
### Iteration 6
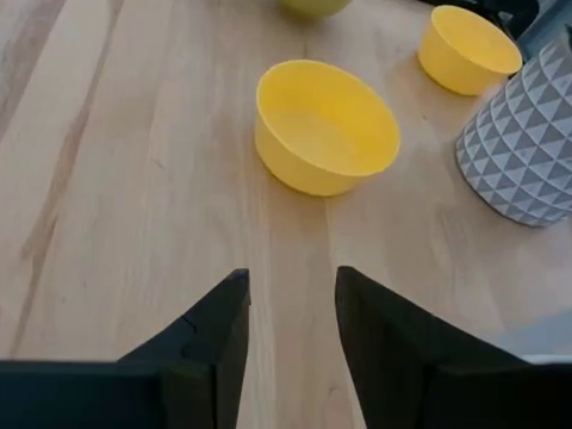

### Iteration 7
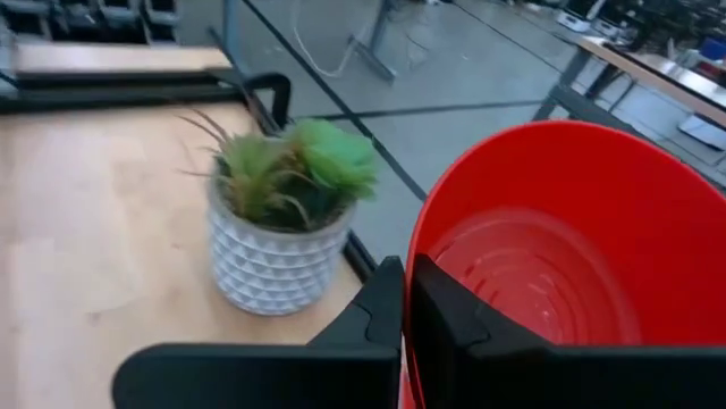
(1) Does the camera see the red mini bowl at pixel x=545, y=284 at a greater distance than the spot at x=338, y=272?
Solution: No
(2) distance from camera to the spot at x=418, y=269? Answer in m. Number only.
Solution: 0.09
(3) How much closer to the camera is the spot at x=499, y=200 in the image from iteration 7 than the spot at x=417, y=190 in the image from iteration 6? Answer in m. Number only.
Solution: 0.21
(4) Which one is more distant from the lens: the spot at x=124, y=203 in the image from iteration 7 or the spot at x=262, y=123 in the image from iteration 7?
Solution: spot at x=262, y=123 in the image from iteration 7
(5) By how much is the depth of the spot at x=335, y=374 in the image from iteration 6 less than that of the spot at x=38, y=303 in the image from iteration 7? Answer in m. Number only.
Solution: 0.07
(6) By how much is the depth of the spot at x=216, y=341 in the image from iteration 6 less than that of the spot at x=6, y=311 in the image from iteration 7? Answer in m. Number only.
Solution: 0.24
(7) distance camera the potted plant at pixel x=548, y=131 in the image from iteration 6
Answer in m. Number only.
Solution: 0.32
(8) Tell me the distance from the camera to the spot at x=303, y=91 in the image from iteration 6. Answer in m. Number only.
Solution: 0.33
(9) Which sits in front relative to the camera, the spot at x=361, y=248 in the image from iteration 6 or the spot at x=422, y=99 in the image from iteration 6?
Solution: spot at x=361, y=248 in the image from iteration 6
